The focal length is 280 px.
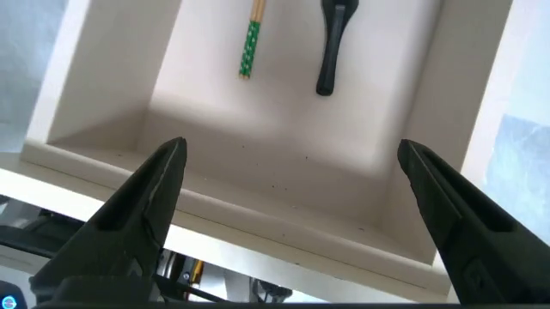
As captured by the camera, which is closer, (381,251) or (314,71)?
(381,251)

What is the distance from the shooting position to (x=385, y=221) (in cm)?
33.6

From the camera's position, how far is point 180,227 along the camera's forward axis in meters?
0.204

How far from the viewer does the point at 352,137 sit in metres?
0.362

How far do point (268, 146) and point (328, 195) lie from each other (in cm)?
10.1

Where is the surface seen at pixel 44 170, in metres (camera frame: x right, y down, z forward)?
(-0.193, 0.015, 0.233)

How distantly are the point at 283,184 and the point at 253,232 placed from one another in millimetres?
143

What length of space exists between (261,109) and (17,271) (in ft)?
1.097

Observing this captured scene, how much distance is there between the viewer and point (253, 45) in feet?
1.192

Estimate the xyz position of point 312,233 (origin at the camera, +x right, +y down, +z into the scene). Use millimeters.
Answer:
(31, 65, 227)

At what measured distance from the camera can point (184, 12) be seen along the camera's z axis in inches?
14.52

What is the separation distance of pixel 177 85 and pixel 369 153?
0.875 feet

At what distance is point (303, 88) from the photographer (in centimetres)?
36.6

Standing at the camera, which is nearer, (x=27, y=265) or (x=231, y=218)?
(x=231, y=218)

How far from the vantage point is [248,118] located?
370mm

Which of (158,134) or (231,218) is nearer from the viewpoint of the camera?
(231,218)

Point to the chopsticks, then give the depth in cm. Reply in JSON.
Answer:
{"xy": [250, 39], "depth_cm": 36.3}

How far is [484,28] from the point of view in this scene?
24.5 centimetres
